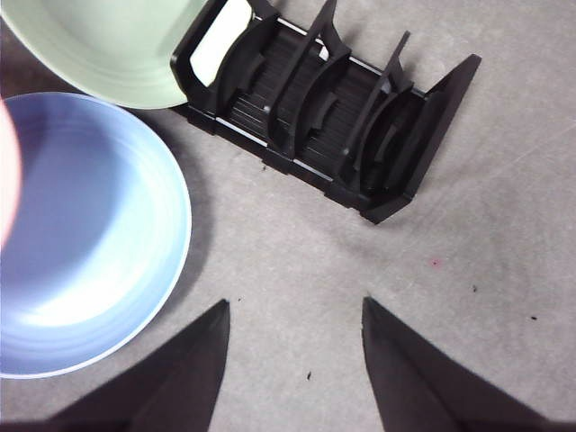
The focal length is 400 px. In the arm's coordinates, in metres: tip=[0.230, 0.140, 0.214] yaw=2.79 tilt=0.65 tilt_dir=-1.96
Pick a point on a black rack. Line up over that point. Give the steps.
Black rack: pixel (343, 125)
Going straight down, the gripper lands at: (285, 323)
Gap right in the picture ~ 0.046 m
Gap up in the picture ~ 0.160 m
Picture right, in the arm's axes = (cos(yaw), sin(yaw)) = (cos(2.79), sin(2.79)) = (-0.939, 0.344)
Picture up, in the arm's axes = (-sin(yaw), cos(yaw)) = (-0.344, -0.939)
Move = gap right * picture right + gap up * picture up = 0.046 * (-0.939, 0.344) + 0.160 * (-0.344, -0.939) = (-0.098, -0.134) m
Goal = tip + move = (0.230, 0.140) + (-0.098, -0.134) = (0.132, 0.006) m
Distance to move = sqrt((-0.098)**2 + (-0.134)**2) = 0.166 m
Lined up before the move (within 0.02 m)? 0.166 >= 0.02, so no
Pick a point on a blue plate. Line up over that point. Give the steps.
Blue plate: pixel (94, 251)
Going straight down, the gripper lands at: (285, 323)
Gap right in the picture ~ -0.143 m
Gap up in the picture ~ 0.050 m
Picture right, in the arm's axes = (cos(yaw), sin(yaw)) = (cos(2.79), sin(2.79)) = (-0.939, 0.344)
Picture up, in the arm's axes = (-sin(yaw), cos(yaw)) = (-0.344, -0.939)
Move = gap right * picture right + gap up * picture up = -0.143 * (-0.939, 0.344) + 0.050 * (-0.344, -0.939) = (0.117, -0.096) m
Goal = tip + move = (0.230, 0.140) + (0.117, -0.096) = (0.347, 0.044) m
Distance to move = sqrt(0.117**2 + (-0.096)**2) = 0.151 m
Lined up before the move (within 0.02 m)? 0.151 >= 0.02, so no
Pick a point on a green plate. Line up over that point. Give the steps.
Green plate: pixel (111, 47)
Going straight down, the gripper lands at: (285, 323)
Gap right in the picture ~ -0.124 m
Gap up in the picture ~ 0.181 m
Picture right, in the arm's axes = (cos(yaw), sin(yaw)) = (cos(2.79), sin(2.79)) = (-0.939, 0.344)
Picture up, in the arm's axes = (-sin(yaw), cos(yaw)) = (-0.344, -0.939)
Move = gap right * picture right + gap up * picture up = -0.124 * (-0.939, 0.344) + 0.181 * (-0.344, -0.939) = (0.054, -0.213) m
Goal = tip + move = (0.230, 0.140) + (0.054, -0.213) = (0.284, -0.073) m
Distance to move = sqrt(0.054**2 + (-0.213)**2) = 0.220 m
Lined up before the move (within 0.02 m)? 0.220 >= 0.02, so no
